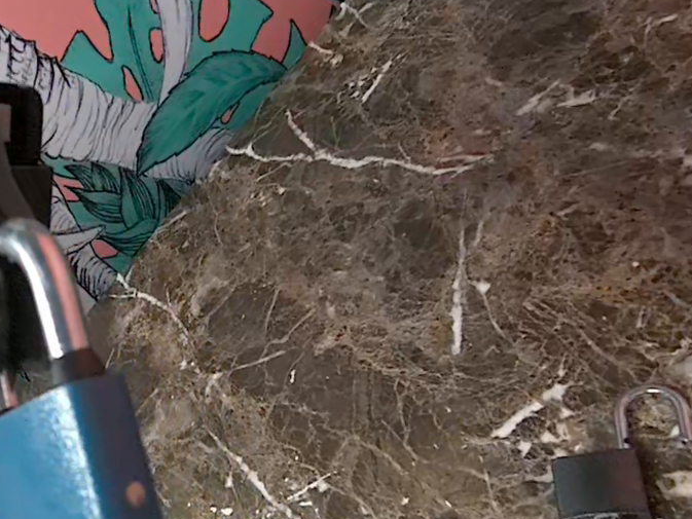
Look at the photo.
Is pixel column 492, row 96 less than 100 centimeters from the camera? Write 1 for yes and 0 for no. 1
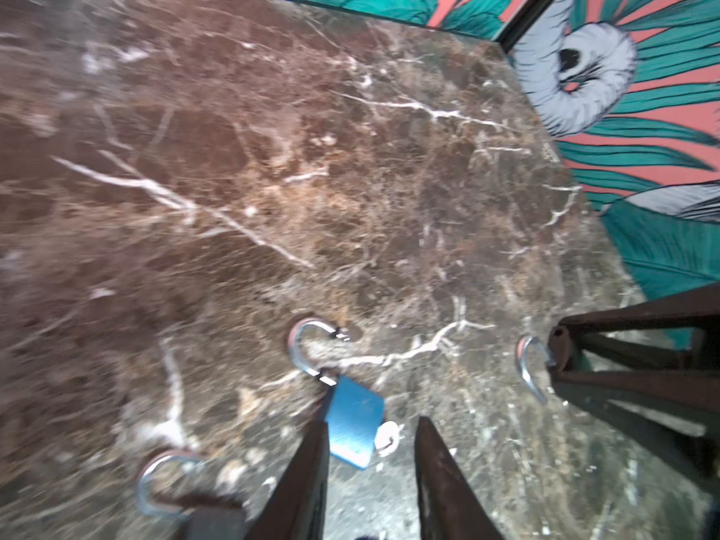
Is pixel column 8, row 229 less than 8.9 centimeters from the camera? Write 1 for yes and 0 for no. 0
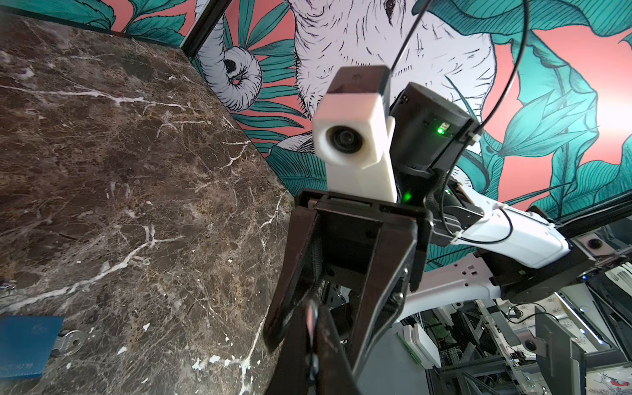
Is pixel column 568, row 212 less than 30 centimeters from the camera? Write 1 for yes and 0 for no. 0
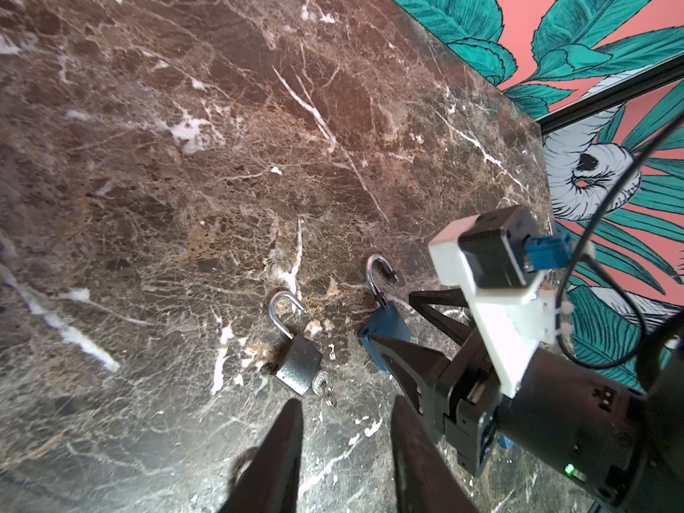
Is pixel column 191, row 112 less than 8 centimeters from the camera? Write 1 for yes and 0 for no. 0
